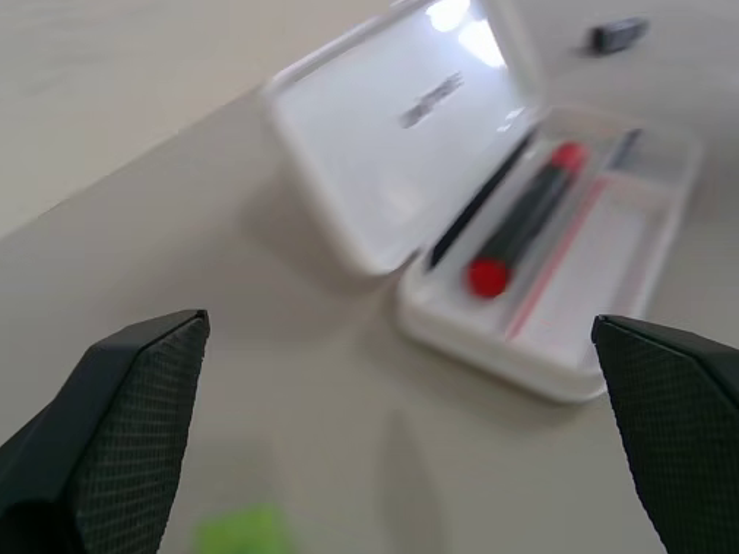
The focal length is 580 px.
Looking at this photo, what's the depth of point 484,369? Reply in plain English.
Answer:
218 millimeters, roughly.
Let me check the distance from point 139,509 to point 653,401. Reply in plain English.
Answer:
Just about 71 millimeters.
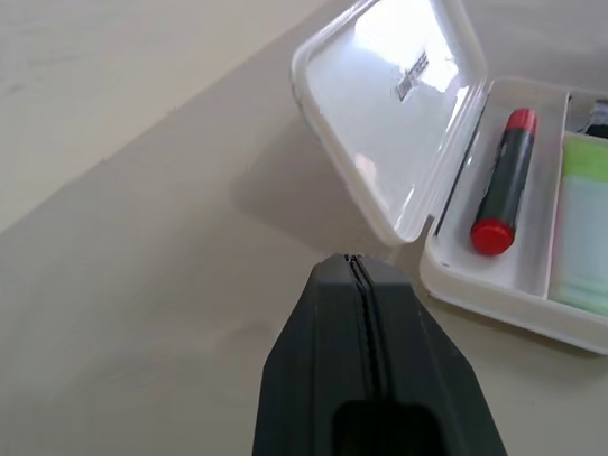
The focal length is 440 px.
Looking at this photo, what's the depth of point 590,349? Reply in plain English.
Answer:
150 millimeters, roughly.
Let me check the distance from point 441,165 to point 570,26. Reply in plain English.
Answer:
Just about 298 millimeters.
